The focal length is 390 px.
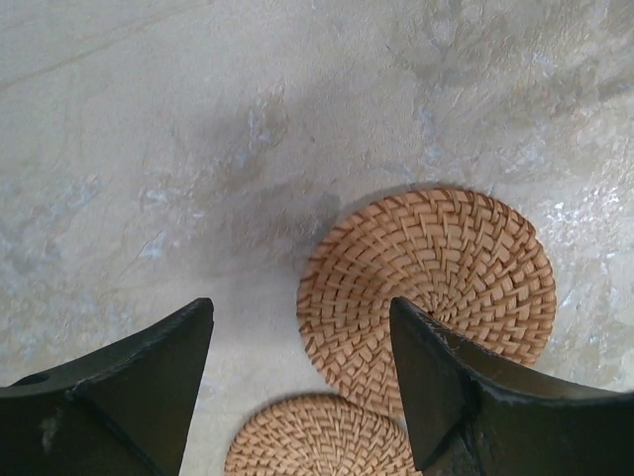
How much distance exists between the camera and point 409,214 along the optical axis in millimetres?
152

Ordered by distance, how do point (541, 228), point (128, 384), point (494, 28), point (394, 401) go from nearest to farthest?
point (128, 384) → point (494, 28) → point (541, 228) → point (394, 401)

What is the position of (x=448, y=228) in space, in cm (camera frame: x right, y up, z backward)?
(5.0, 0.5, -15.2)

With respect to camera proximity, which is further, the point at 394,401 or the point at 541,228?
the point at 394,401

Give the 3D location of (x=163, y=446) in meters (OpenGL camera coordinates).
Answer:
(-0.041, -0.053, -0.098)

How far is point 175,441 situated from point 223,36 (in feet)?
0.438

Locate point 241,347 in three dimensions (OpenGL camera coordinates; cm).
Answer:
(-3.7, -4.9, -17.7)

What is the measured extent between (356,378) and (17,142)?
173 mm

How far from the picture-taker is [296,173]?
0.497ft

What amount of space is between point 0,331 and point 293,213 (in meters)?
0.152

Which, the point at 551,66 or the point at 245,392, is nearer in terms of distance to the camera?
the point at 551,66

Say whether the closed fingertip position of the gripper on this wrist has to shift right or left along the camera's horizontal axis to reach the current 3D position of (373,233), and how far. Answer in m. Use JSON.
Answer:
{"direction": "right", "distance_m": 0.029}

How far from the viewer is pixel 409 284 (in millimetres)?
160

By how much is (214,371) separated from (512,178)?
6.10 inches

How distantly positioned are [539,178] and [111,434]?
0.519 ft

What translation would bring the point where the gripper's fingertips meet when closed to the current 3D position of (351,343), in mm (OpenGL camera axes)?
(21, -20, -22)

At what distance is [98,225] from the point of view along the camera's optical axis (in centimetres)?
16.1

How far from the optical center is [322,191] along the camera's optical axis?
0.503 feet

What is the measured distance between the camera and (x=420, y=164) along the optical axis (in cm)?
14.8

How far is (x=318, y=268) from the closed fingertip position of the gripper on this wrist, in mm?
19

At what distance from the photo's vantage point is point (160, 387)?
97 millimetres

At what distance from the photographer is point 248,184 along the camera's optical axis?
15.4cm

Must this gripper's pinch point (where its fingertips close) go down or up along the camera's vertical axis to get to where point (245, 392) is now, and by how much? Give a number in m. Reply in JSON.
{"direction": "down", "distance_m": 0.047}

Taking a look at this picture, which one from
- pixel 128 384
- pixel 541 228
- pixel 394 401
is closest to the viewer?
pixel 128 384

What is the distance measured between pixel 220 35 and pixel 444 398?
13.7 cm

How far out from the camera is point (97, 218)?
0.161 metres

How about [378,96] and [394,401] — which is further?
[394,401]
